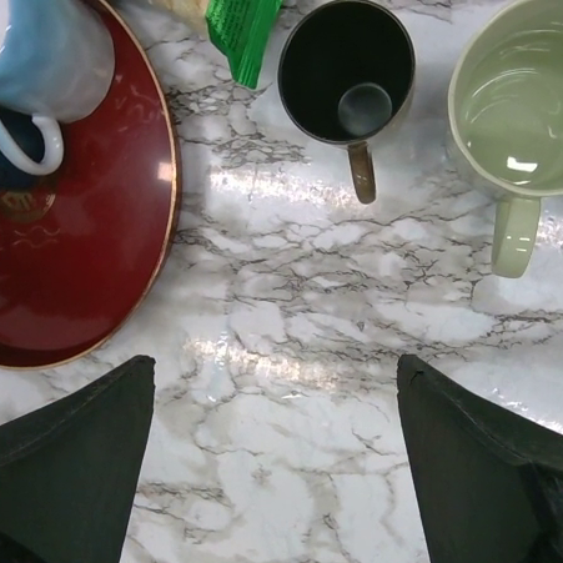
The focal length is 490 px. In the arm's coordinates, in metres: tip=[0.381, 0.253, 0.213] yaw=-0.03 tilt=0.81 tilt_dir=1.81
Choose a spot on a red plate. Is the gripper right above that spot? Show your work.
Red plate: pixel (81, 242)
Going straight down, the gripper lands at: (360, 304)
Offset right in the picture: about -0.217 m
Offset up in the picture: about 0.045 m
Picture right, in the arm's axes = (cos(yaw), sin(yaw)) = (cos(-0.03), sin(-0.03)) = (1.000, -0.030)
Picture up, in the arm's axes = (-sin(yaw), cos(yaw)) = (0.030, 1.000)
Move = offset right * picture right + offset up * picture up = -0.217 * (1.000, -0.030) + 0.045 * (0.030, 1.000) = (-0.216, 0.052) m
New position = tip + move = (0.381, 0.253) + (-0.216, 0.052) = (0.165, 0.305) m
Length of the move = sqrt((-0.216)^2 + 0.052^2) = 0.222 m
Lined up (within 0.02 m)? 0.222 >= 0.02, so no
